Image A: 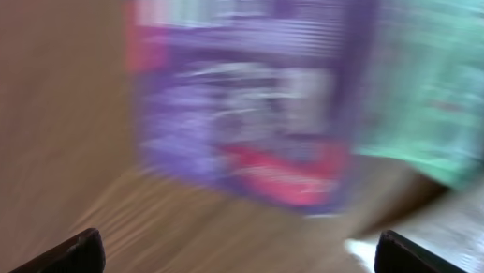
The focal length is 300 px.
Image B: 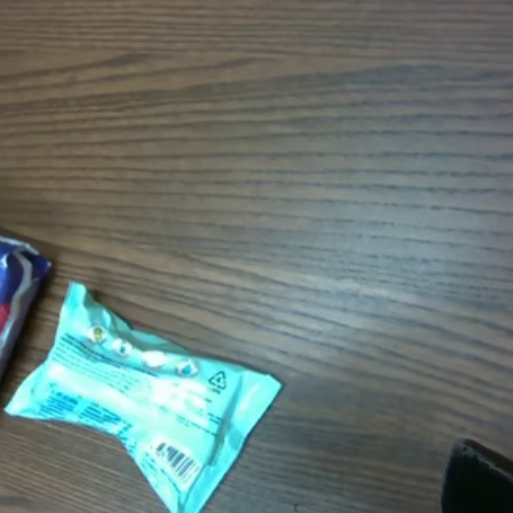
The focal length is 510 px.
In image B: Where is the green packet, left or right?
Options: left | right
left
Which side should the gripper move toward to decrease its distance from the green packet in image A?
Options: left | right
right
